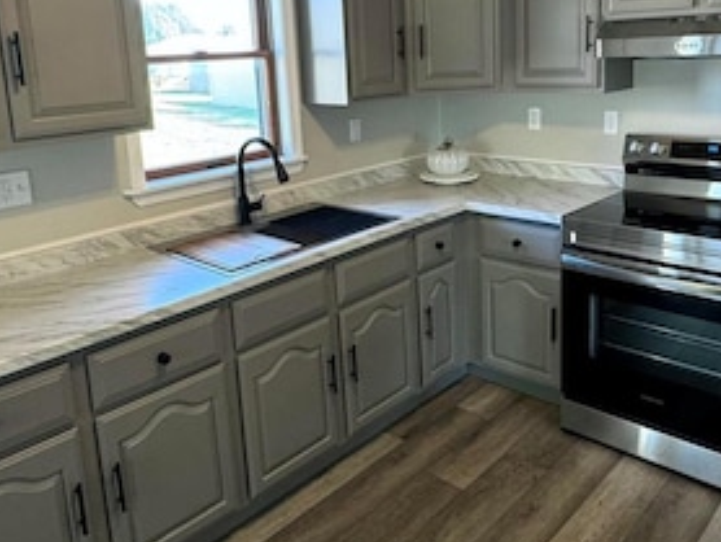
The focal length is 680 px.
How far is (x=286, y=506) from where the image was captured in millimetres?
2569

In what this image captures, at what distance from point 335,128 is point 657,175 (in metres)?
1.45

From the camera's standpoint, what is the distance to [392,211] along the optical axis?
9.37 feet

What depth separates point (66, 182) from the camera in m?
2.33

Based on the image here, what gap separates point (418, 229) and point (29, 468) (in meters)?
1.57

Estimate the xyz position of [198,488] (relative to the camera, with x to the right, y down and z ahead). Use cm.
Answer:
(-49, 64, 227)

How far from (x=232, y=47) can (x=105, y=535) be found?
5.88ft

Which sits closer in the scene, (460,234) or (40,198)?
(40,198)

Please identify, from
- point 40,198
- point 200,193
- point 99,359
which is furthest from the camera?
point 200,193

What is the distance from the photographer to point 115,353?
1960 mm

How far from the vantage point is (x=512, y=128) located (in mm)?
3386

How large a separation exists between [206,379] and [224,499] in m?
0.42

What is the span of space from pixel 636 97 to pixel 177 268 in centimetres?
207

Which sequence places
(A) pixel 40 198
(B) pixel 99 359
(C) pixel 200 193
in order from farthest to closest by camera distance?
(C) pixel 200 193 → (A) pixel 40 198 → (B) pixel 99 359

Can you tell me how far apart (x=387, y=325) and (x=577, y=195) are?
1.04 metres

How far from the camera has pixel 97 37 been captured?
2010mm

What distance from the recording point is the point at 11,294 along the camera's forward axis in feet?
7.08

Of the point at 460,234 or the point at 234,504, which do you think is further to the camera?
the point at 460,234

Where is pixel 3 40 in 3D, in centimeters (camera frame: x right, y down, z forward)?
(-98, -65, 185)

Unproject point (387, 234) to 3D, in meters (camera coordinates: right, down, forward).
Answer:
(0.11, -0.16, 2.65)

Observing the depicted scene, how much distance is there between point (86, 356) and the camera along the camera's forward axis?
191cm

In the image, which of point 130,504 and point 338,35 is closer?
point 130,504

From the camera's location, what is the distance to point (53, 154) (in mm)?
2273
